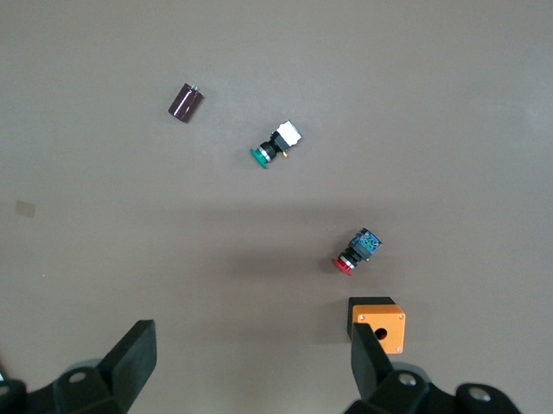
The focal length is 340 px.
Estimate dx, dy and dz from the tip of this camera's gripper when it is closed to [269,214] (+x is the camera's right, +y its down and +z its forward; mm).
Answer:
(-5, -50, 396)

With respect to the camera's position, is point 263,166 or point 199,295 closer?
point 263,166

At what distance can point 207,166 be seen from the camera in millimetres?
543

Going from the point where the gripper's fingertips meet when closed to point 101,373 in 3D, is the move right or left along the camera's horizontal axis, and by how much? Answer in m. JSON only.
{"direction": "left", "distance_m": 0.050}

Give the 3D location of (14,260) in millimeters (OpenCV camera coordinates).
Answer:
(-446, 89, 559)

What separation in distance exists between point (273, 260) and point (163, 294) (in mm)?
200

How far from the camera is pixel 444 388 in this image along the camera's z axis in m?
0.63

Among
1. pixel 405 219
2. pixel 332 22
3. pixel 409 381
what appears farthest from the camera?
pixel 405 219

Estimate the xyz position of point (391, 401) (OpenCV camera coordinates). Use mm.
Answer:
(33, 56, 95)

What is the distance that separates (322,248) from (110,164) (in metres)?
0.38

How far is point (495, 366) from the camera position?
0.62m

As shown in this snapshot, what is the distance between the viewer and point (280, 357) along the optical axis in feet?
1.99

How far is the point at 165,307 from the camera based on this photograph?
58.2 cm

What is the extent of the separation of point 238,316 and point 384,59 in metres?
0.49

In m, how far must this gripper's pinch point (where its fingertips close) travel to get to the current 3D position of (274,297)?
0.43

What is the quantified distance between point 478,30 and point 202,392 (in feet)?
2.54

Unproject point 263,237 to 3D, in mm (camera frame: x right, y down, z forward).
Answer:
(-26, 50, 567)

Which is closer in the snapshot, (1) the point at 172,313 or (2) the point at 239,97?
(2) the point at 239,97

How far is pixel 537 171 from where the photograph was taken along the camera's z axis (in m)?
0.56

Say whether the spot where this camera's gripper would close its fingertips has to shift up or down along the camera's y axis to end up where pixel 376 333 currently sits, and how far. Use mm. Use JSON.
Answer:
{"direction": "down", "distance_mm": 147}

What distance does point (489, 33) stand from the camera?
52.2cm

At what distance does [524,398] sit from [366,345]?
743mm

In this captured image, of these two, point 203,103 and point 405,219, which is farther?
point 405,219

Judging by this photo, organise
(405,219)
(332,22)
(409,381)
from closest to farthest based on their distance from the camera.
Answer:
(409,381) → (332,22) → (405,219)

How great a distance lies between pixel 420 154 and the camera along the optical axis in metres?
0.55

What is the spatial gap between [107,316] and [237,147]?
1.223 ft

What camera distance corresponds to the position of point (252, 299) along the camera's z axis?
585 mm
